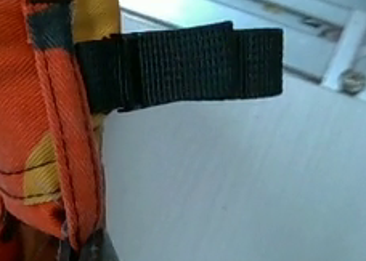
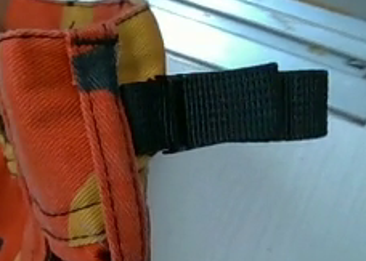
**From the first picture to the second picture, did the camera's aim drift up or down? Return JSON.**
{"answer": "up"}

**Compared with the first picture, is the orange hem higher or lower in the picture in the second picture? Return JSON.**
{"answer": "lower"}

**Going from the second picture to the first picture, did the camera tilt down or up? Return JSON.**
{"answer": "down"}

